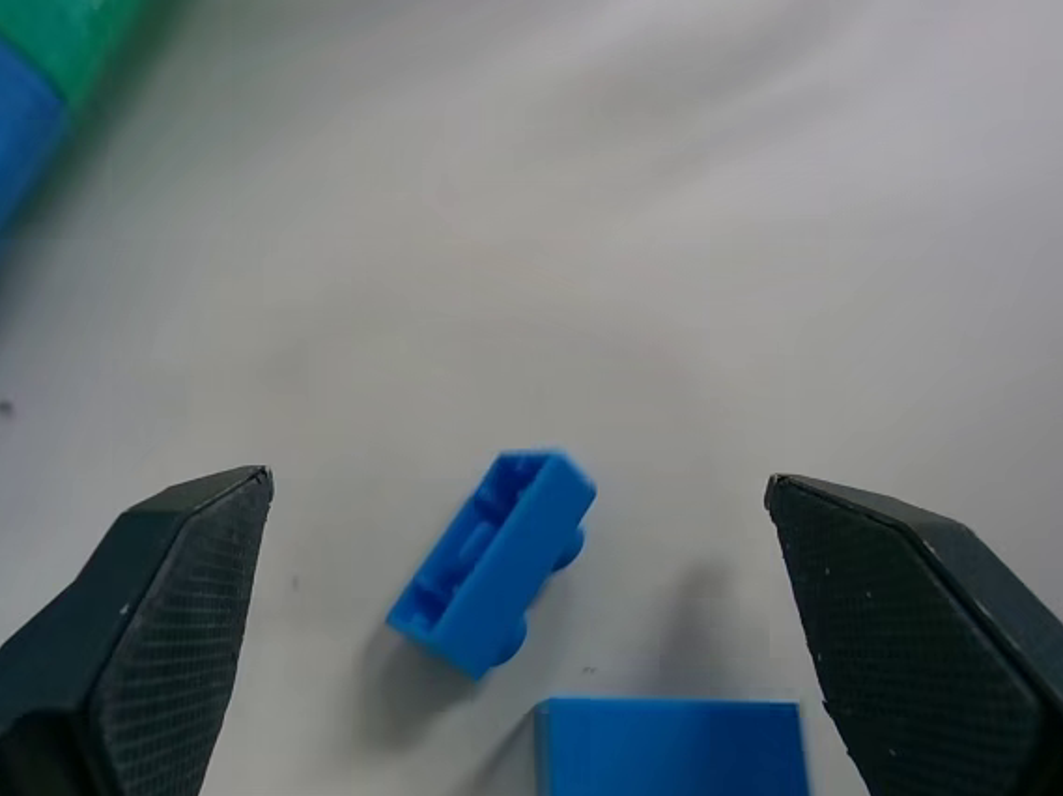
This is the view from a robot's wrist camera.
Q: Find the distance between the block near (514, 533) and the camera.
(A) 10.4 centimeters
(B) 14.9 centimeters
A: A
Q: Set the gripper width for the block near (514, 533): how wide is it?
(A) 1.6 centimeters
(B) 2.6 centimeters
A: A
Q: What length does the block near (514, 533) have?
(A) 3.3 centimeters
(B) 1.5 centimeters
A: A
